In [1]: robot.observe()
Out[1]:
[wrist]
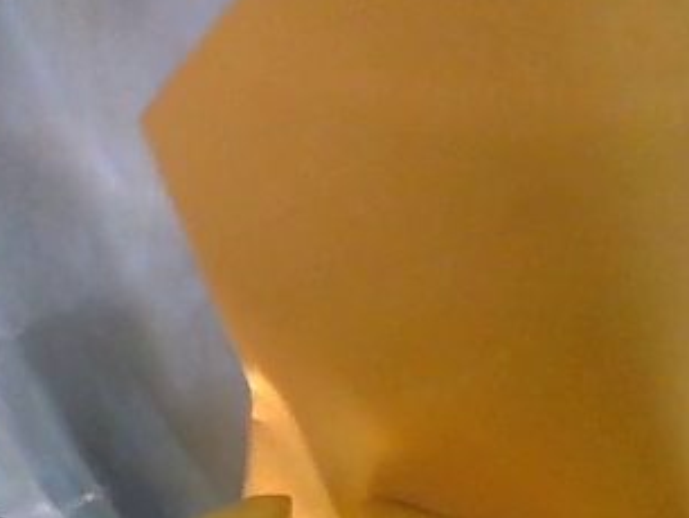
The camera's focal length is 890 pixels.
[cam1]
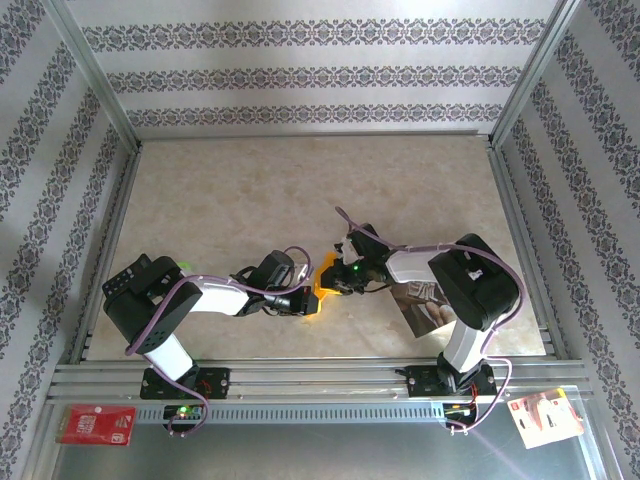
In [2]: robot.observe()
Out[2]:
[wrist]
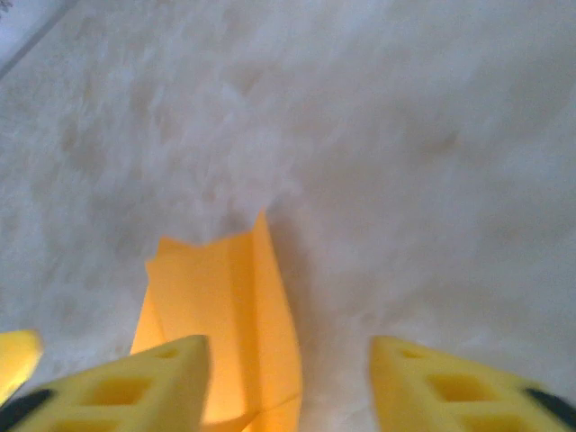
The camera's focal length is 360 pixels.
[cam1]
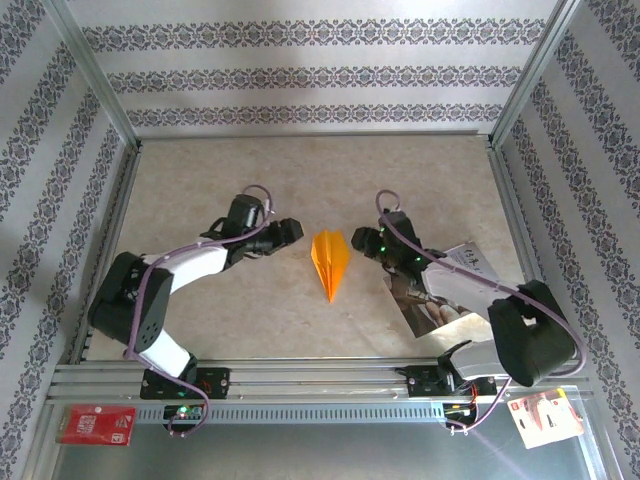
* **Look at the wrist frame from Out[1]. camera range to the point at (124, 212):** 120 mm
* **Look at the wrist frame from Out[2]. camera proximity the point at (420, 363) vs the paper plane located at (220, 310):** the point at (420, 363)
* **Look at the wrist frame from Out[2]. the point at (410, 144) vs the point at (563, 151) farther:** the point at (410, 144)
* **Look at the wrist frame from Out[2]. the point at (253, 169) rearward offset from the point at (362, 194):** 45 mm
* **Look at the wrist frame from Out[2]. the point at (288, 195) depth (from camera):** 211 mm
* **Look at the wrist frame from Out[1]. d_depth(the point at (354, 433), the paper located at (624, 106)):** 32 mm
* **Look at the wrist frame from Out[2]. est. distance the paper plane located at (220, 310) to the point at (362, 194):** 99 mm
